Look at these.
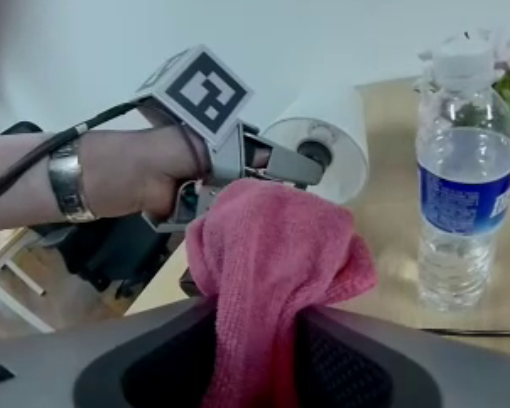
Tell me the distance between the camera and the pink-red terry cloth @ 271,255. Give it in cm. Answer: 10.0 cm
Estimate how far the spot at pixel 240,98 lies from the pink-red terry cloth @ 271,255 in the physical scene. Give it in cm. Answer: 15.4 cm
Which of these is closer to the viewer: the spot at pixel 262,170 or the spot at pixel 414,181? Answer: the spot at pixel 262,170
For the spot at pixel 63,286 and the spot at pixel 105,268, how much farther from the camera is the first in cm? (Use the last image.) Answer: 83.0 cm
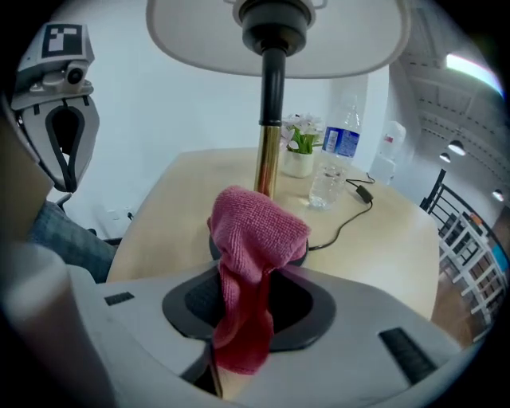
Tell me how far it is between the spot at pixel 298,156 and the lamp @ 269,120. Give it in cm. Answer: 31.0 cm
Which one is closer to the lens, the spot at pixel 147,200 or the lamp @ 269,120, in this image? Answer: the lamp @ 269,120
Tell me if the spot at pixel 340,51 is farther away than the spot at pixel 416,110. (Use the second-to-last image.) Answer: yep
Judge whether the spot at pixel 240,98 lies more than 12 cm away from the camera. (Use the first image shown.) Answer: yep
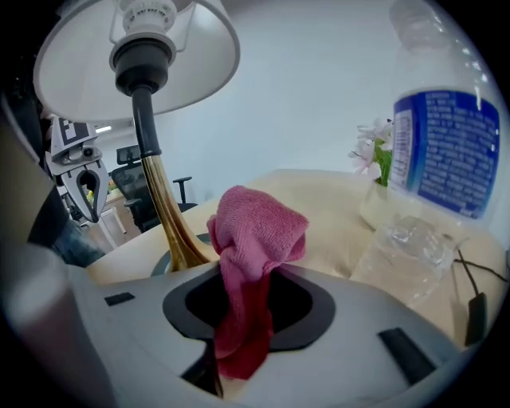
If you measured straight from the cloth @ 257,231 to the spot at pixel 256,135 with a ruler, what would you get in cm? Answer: 84.0 cm
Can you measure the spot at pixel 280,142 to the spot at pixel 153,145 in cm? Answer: 75.3 cm
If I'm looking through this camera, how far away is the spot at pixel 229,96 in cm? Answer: 74.6 cm
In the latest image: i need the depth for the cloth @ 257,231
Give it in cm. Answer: 7.8 cm
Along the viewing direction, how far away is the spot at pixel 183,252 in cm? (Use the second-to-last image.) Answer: 15.1 cm
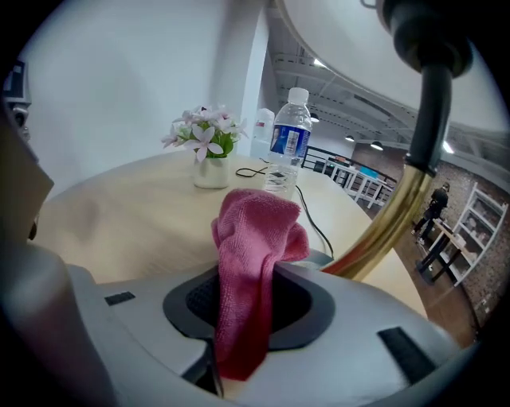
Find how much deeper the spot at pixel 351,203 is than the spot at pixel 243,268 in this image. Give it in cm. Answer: 29.7 cm
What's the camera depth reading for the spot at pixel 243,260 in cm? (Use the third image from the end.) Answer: 7.3 cm
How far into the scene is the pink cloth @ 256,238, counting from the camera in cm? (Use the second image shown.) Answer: 7.4 cm
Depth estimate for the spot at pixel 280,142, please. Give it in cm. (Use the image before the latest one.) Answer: 69.7 cm
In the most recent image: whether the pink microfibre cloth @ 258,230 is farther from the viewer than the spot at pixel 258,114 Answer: nope
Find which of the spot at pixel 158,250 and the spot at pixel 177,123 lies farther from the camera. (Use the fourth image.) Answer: the spot at pixel 177,123
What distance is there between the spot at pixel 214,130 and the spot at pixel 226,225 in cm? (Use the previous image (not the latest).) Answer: 114.5 cm
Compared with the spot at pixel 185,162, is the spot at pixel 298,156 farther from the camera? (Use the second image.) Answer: nope
